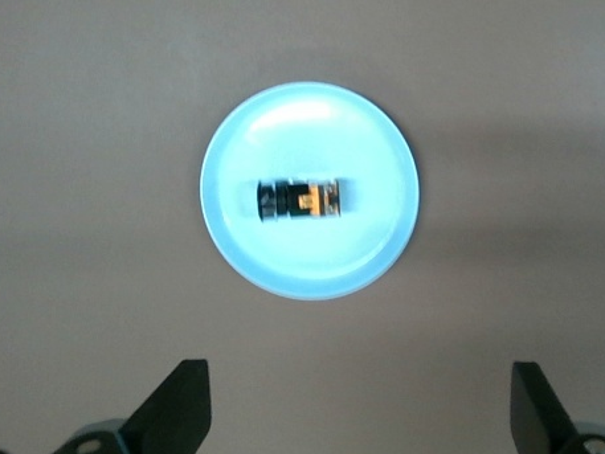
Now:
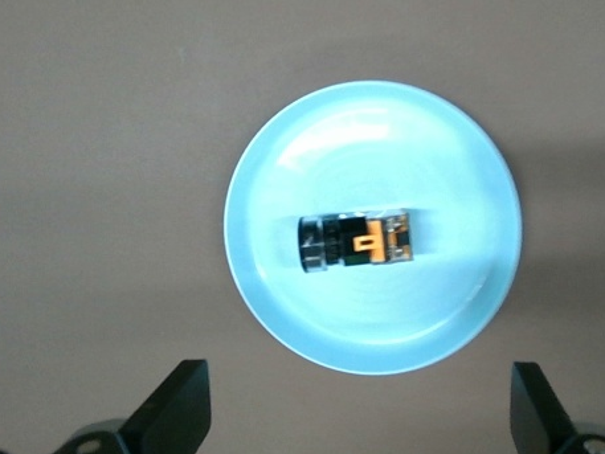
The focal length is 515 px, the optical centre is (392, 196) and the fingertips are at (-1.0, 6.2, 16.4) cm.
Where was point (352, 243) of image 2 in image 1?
[297, 202]
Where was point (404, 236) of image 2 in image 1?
[335, 198]
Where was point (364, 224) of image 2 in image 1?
[307, 188]
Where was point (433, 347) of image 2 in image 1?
[354, 281]
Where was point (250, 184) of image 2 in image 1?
[221, 154]
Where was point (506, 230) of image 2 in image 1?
[409, 198]
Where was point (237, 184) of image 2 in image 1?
[211, 154]
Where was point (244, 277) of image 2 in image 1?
[214, 224]
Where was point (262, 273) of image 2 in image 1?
[228, 221]
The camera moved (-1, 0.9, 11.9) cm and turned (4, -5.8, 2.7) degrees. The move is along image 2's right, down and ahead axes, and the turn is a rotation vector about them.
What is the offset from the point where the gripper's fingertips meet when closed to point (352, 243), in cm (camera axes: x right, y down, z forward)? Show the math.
Match in image 1: (297, 202)
Lens distortion: small
With the camera's turn undone = (297, 202) rotated by (-4, 5.8, -2.7) degrees = (351, 241)
Shift in y = 241 − 243 = -2 px, too small to triangulate
Estimated depth ≈ 30.1 cm
Right of the camera = (x − centre x) × depth ÷ focal length = (352 − 392) × 30.1 ÷ 515 = -2.3 cm
Down from the camera = (y − centre y) × depth ÷ focal length = (243 − 196) × 30.1 ÷ 515 = 2.7 cm
Offset = (right, down, depth) − fingertips = (-2.3, 2.7, 30.1) − (-1.0, 6.2, 16.4) = (-1.3, -3.5, 13.7) cm
Would the fingertips close on that exact spot? no
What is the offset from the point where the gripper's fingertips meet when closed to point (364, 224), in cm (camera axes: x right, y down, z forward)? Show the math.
Match in image 1: (307, 188)
Lens distortion: small
With the camera's turn undone = (307, 188) rotated by (-4, 5.8, -2.7) degrees = (360, 227)
Shift in x = 360 − 364 = -4 px, too small to triangulate
Estimated depth ≈ 30.3 cm
Right of the camera = (x − centre x) × depth ÷ focal length = (364 − 392) × 30.3 ÷ 515 = -1.6 cm
Down from the camera = (y − centre y) × depth ÷ focal length = (224 − 196) × 30.3 ÷ 515 = 1.6 cm
Offset = (right, down, depth) − fingertips = (-1.6, 1.6, 30.3) − (-1.0, 6.2, 16.4) = (-0.6, -4.6, 13.9) cm
Would the fingertips close on that exact spot? no
